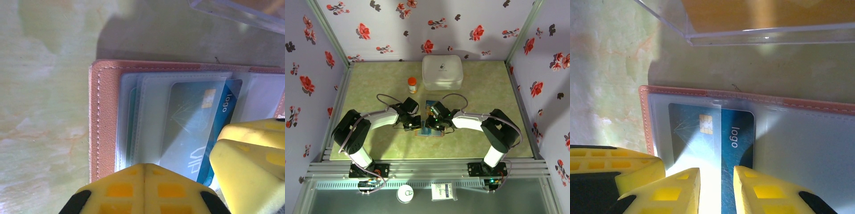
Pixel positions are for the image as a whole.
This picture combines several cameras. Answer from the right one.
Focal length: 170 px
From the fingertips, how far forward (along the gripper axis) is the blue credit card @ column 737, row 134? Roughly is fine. About 10 mm along the axis.
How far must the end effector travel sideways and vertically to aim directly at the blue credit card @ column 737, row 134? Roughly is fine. Needs 11 mm to the right and 20 mm up to point at the blue credit card @ column 737, row 134.
